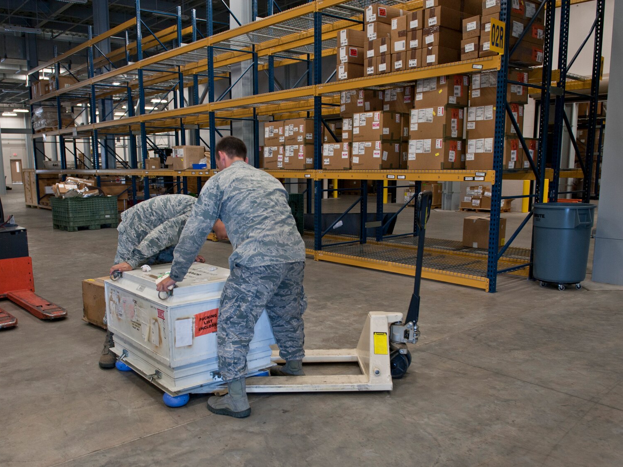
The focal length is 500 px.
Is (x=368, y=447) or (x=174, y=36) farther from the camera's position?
(x=174, y=36)

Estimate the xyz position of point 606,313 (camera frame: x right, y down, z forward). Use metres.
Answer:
(3.03, 0.82, 5.32)

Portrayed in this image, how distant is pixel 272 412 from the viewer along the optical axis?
317 centimetres

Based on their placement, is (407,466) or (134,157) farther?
(134,157)

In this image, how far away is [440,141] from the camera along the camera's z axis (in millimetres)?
6310

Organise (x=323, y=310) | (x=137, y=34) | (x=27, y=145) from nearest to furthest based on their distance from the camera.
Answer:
1. (x=323, y=310)
2. (x=137, y=34)
3. (x=27, y=145)

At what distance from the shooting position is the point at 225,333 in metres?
3.12

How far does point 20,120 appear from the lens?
138 ft

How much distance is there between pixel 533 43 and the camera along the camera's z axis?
21.2 ft

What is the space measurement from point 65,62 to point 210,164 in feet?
47.5

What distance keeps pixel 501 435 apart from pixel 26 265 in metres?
5.52

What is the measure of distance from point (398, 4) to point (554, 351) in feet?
18.2

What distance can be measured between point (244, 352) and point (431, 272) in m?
4.15

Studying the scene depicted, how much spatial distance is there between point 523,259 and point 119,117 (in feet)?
110

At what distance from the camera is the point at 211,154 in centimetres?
1064

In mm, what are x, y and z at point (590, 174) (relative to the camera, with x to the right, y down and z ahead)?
(3983, -844, 7392)

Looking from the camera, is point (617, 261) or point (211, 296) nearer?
point (211, 296)

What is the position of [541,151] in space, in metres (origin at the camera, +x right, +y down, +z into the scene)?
(3.04, -1.08, 6.81)

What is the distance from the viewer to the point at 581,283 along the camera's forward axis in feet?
21.4

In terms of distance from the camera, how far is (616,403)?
130 inches

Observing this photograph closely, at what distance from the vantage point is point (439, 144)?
632 cm

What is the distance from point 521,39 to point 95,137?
525 inches

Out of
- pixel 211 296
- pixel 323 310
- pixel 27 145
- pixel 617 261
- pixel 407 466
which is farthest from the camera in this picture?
pixel 27 145
